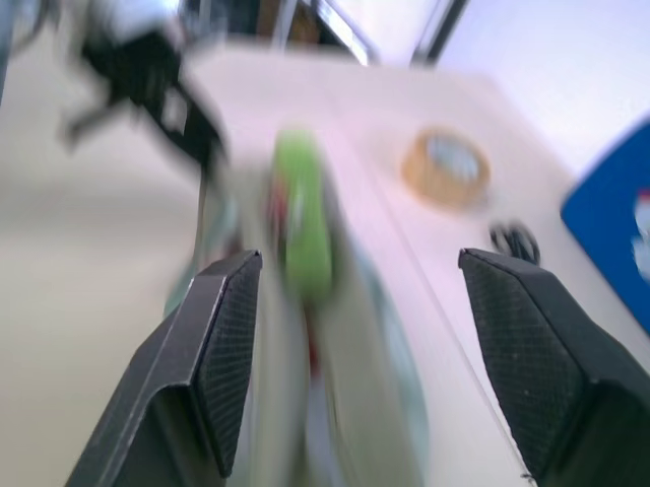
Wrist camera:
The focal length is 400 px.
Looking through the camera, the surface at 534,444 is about 6.9 cm away.
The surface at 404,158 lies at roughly 50.5 cm from the camera.
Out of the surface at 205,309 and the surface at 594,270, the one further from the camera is the surface at 594,270.
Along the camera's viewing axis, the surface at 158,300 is 30.6 cm out.
